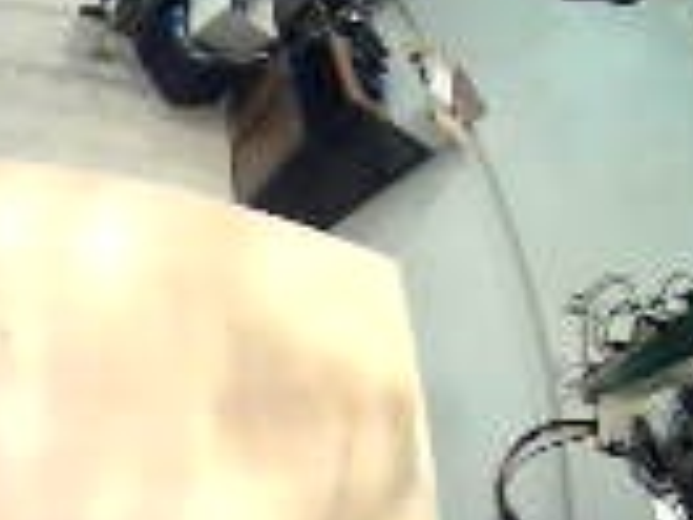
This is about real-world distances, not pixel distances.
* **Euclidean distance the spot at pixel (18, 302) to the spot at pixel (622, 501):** 1.295 m.
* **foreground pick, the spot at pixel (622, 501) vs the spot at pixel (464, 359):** The spot at pixel (622, 501).
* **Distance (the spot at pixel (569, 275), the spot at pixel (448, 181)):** 0.555 m.
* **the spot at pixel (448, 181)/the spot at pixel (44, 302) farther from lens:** The spot at pixel (448, 181).
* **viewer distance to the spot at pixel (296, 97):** 1.531 m.
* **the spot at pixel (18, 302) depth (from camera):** 0.365 m.
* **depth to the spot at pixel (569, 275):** 1.112 m.
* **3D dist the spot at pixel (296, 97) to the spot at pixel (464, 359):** 1.106 m.
